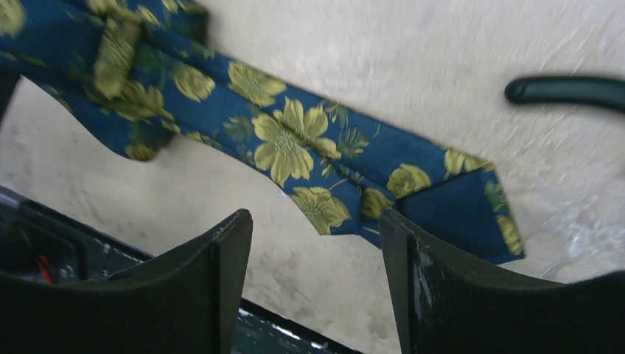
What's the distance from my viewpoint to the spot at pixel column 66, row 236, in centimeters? ~34.6 centimeters
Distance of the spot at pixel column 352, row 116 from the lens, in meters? ~0.173 meters
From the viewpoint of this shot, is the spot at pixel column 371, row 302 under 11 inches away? yes
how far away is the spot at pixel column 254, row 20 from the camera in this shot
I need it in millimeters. ~191 millimeters
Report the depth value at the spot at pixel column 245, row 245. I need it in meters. ~0.136 meters
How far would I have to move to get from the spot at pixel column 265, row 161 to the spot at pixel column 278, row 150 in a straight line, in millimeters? ~11 millimeters
